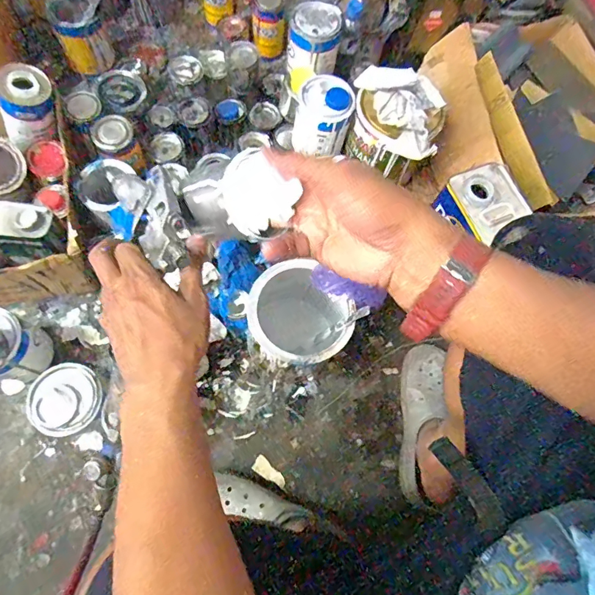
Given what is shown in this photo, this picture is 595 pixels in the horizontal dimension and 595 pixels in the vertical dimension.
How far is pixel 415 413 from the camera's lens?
771 millimetres

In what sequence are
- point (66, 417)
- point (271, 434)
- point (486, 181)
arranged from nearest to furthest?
point (66, 417) → point (486, 181) → point (271, 434)

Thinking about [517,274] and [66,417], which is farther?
[66,417]

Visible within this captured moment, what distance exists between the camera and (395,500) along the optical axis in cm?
74.9

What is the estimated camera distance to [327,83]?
0.80 m

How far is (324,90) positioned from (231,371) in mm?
546

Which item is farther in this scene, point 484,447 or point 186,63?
point 186,63

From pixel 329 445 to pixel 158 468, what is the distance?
548 mm

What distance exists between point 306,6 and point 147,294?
74.3 cm

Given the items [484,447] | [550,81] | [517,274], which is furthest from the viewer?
[550,81]

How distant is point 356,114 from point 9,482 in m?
0.87

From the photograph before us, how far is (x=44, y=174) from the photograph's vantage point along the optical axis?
0.80 meters

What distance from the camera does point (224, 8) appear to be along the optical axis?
100.8 cm

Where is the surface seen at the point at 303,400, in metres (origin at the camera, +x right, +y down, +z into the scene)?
(0.012, 0.193, 0.815)

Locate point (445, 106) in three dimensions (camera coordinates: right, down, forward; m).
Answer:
(0.270, -0.349, 0.796)

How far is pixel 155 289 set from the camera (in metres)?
0.37

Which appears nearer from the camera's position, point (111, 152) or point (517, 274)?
point (517, 274)

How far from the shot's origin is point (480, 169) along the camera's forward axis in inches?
29.58

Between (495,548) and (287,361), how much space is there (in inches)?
13.49

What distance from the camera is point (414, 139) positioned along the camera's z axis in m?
0.76

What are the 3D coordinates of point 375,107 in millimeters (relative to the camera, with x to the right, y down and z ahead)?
(138, -335, 770)

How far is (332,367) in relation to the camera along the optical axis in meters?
0.84

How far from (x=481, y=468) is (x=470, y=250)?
0.854 feet
